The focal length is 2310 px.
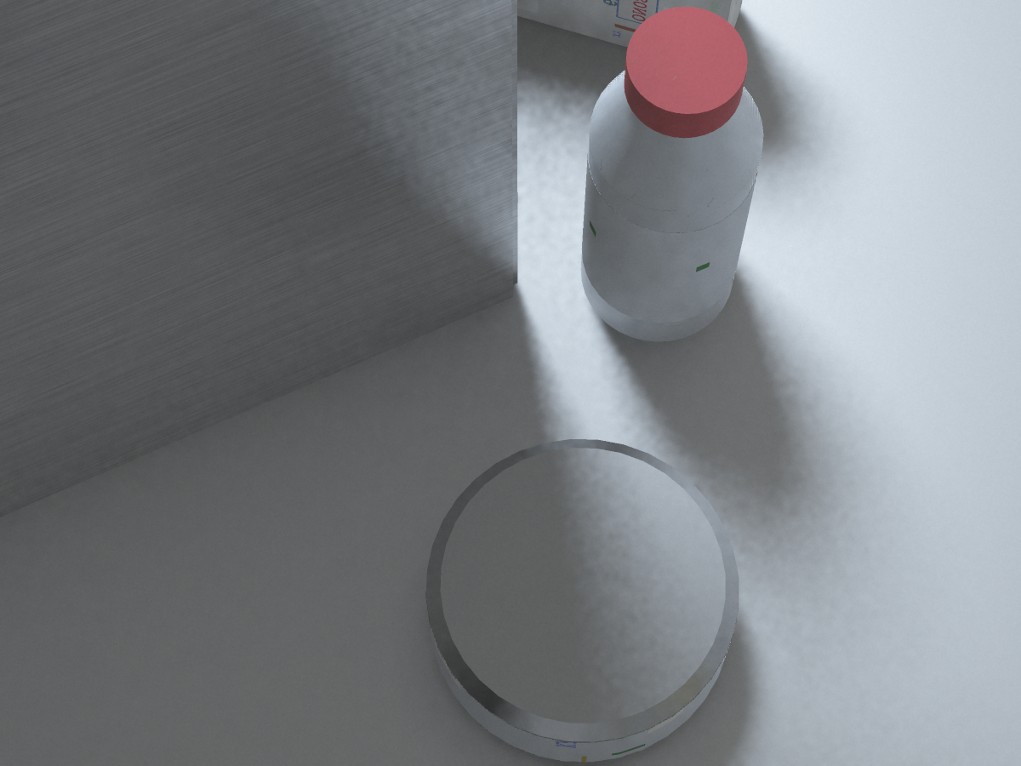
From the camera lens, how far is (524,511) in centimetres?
63.0

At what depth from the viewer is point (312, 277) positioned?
0.615m

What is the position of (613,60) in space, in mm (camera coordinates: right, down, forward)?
(32, -100, 719)

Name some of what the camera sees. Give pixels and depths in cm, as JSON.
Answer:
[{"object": "bottle", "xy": [670, 177], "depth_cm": 59.2}]

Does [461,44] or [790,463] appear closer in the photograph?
[461,44]

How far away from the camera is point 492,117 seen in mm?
577

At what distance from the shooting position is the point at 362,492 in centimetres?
66.9

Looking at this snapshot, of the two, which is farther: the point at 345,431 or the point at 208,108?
the point at 345,431

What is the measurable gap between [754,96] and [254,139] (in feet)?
0.748

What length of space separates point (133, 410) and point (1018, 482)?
0.834 ft

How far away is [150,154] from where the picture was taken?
0.517 m

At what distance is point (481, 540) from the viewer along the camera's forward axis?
62.7 cm

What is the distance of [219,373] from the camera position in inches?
25.36

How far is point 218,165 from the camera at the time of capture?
1.759 ft

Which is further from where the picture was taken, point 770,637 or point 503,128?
point 770,637

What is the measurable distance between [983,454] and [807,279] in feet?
0.242

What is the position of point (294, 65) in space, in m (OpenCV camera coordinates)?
(-0.048, -0.070, 0.511)

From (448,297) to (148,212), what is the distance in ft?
0.475
